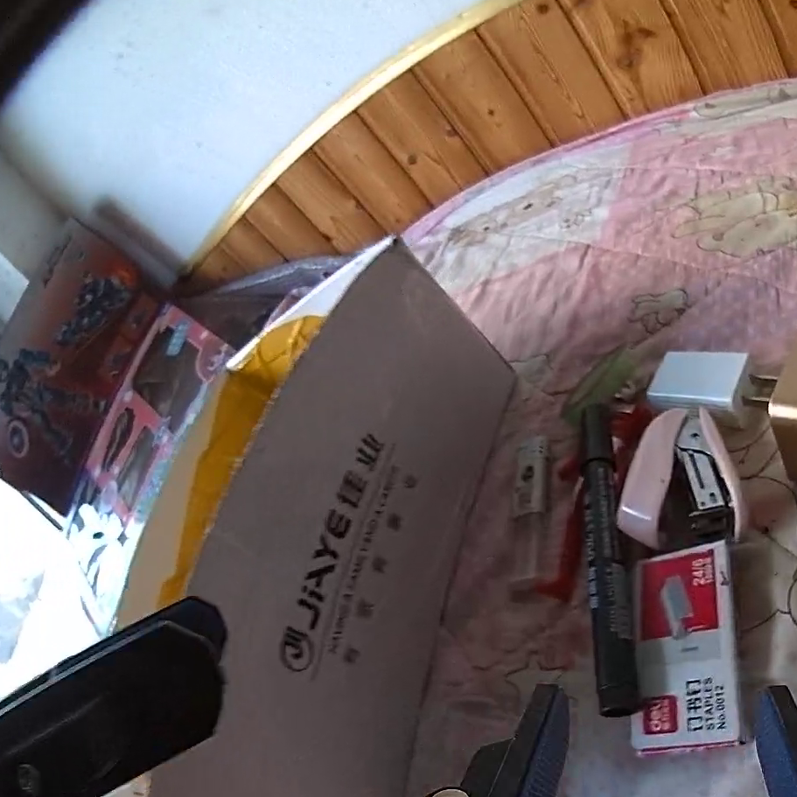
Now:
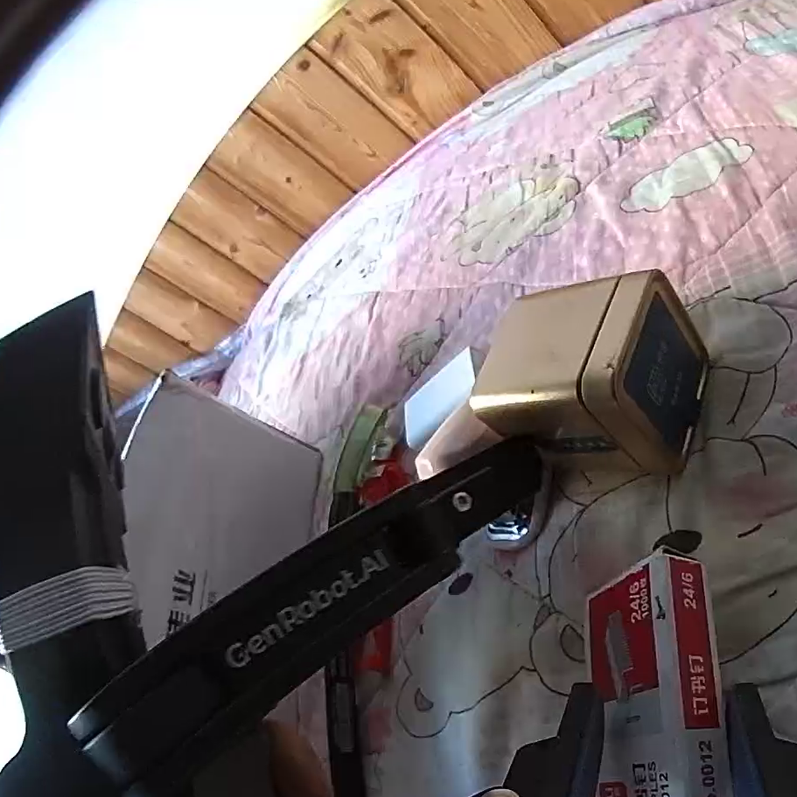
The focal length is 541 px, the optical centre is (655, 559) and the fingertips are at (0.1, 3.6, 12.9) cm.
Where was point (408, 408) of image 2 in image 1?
[663, 368]
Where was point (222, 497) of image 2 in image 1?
[421, 378]
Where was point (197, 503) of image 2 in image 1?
[399, 374]
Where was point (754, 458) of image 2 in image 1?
out of view
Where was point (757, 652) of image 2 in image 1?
out of view
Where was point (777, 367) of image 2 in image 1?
out of view
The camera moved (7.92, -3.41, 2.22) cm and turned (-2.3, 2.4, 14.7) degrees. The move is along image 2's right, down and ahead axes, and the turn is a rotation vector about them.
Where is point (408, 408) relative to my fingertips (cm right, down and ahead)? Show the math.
Match in image 1: (663, 368)
Lens distortion: too large to triangulate
Depth by eye ≈ 21.5 cm
Right of the camera ≈ -11.0 cm
Down from the camera ≈ -6.7 cm
Offset = (right, down, depth) − fingertips = (-11.0, -6.7, 21.5) − (0.1, 3.6, 12.9) = (-11.1, -10.3, 8.6) cm
Between the fingers? no
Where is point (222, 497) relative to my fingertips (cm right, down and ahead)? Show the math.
Match in image 1: (421, 378)
Lens distortion: too large to triangulate
Depth by eye ≈ 21.3 cm
Right of the camera ≈ -22.6 cm
Down from the camera ≈ -3.2 cm
Offset = (right, down, depth) − fingertips = (-22.6, -3.2, 21.3) − (0.1, 3.6, 12.9) = (-22.7, -6.8, 8.4) cm
Between the fingers? no
